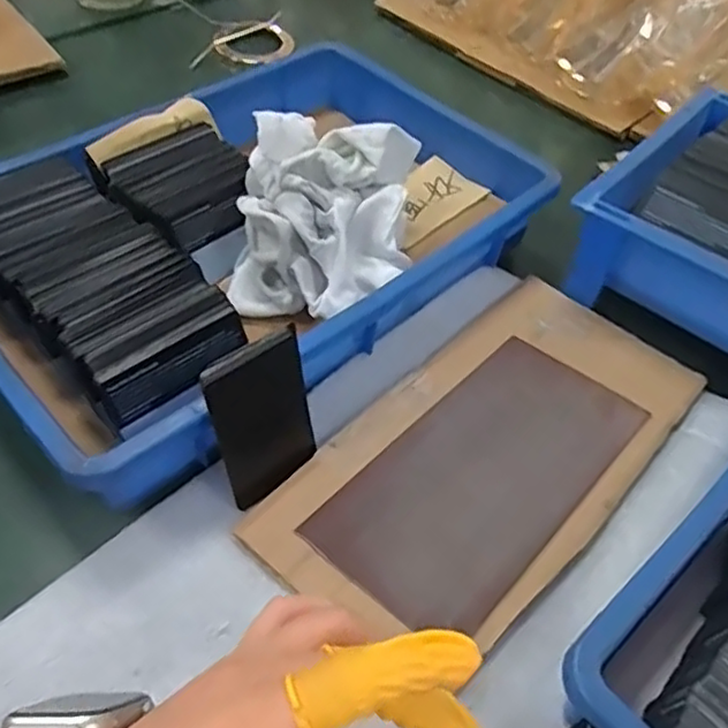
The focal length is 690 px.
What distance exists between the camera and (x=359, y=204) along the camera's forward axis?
1.409 feet

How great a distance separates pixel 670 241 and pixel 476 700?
0.287m

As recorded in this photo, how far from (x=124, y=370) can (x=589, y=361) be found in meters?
0.281

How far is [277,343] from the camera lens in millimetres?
339

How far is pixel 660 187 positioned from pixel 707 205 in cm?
3.1

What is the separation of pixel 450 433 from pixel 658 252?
0.585ft

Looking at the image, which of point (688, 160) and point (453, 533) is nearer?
point (453, 533)

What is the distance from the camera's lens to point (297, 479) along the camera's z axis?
370mm

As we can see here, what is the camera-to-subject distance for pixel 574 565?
36.1cm

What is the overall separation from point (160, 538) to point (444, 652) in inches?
7.83

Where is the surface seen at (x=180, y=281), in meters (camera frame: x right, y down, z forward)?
(-0.104, -0.047, 0.392)

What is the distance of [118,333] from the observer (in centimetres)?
36.7

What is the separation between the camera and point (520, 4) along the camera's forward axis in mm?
676

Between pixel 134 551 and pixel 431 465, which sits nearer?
pixel 134 551

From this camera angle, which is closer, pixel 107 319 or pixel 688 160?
pixel 107 319

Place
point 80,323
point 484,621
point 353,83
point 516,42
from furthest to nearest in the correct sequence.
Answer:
point 516,42, point 353,83, point 80,323, point 484,621

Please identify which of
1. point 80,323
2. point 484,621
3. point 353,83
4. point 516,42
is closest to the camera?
point 484,621

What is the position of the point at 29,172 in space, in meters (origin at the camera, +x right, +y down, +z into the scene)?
(-0.209, -0.120, 0.434)

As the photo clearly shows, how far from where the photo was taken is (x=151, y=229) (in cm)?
41.9

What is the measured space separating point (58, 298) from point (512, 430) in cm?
26.3

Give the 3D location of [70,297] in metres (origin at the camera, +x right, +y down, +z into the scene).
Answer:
(-0.159, -0.036, 0.377)

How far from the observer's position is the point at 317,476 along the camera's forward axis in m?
0.373

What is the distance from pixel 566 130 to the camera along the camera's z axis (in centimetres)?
64.5
